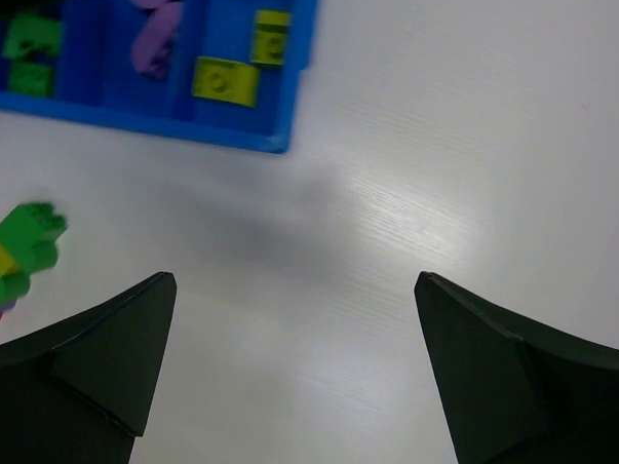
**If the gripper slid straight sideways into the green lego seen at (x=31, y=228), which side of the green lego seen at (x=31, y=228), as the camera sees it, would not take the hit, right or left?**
left

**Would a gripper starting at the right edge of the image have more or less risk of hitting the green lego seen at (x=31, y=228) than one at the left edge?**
less

